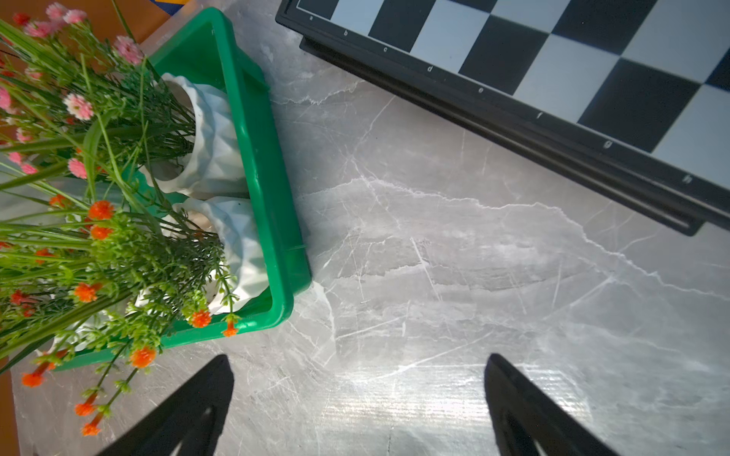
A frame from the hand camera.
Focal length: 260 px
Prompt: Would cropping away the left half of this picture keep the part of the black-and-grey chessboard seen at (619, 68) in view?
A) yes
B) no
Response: A

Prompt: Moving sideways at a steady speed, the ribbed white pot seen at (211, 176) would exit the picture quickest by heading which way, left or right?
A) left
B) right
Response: A

